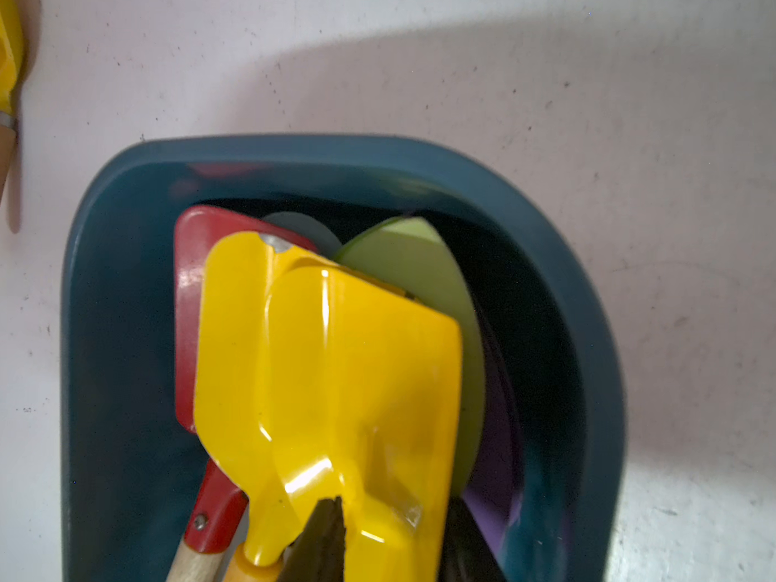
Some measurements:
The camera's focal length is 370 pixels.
- gripper tip distance to the red shovel at pixel (x=206, y=224): 10.5cm.
- the dark teal storage box at pixel (x=132, y=460) depth: 15.7cm.
- the dark teal storage box at pixel (x=132, y=460) lateral position vs fingertips: Left by 11.3cm.
